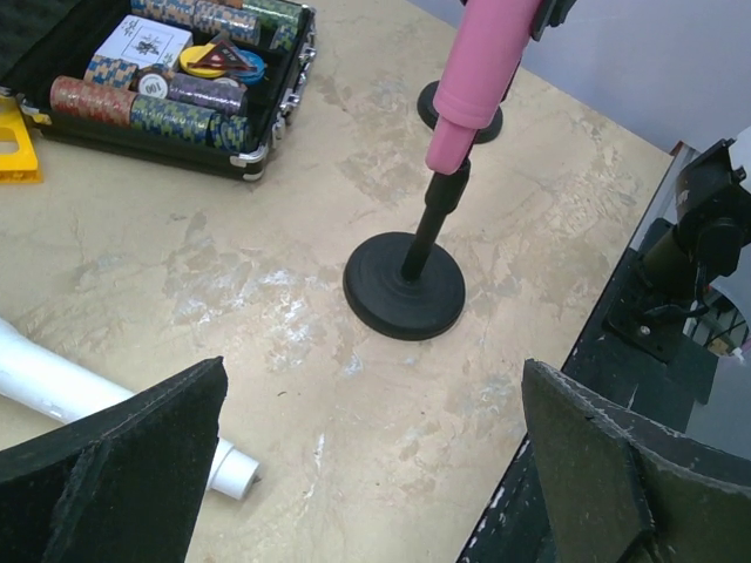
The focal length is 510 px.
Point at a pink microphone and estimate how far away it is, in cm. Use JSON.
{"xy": [494, 29], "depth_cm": 22.6}
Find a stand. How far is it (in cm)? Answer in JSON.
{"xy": [405, 282], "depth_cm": 44.1}
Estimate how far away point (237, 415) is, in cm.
35.5
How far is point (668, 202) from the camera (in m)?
0.631
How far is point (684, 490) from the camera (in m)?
0.066
